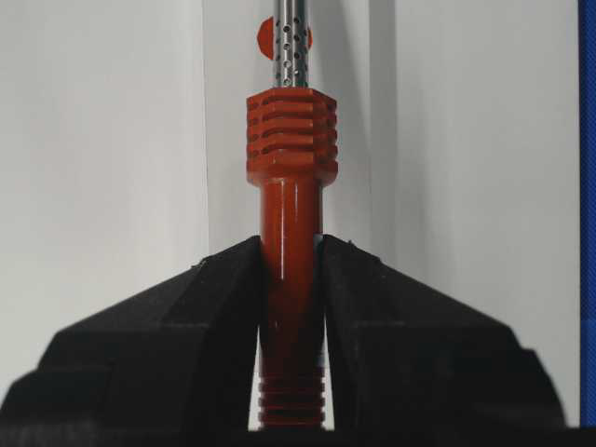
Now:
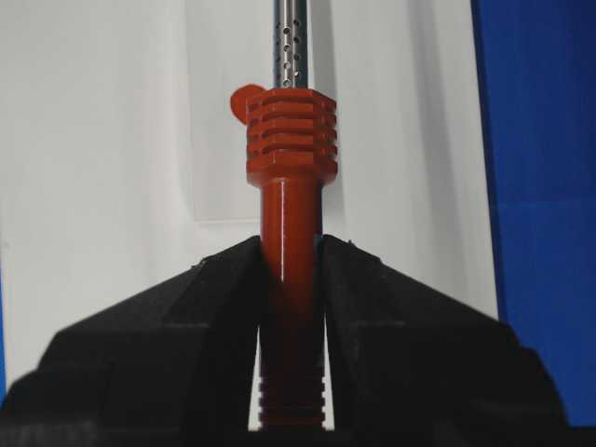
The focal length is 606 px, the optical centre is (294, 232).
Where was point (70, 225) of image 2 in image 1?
hidden
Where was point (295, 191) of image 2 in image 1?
moved
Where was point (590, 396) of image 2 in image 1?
out of view
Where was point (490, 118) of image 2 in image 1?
[590, 213]
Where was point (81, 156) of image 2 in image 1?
[72, 271]
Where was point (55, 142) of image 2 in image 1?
[39, 251]
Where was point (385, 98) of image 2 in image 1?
[458, 190]
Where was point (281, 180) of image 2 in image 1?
moved
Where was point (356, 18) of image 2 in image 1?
[426, 83]
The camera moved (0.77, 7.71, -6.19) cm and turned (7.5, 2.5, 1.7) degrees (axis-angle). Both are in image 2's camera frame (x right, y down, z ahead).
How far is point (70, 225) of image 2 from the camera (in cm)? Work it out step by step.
Match in image 1: hidden, so can't triangulate
Depth by eye ≈ 26.4 cm
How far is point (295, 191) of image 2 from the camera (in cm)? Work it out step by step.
Match in image 1: it moved, so can't triangulate
Depth by eye ≈ 15.1 cm
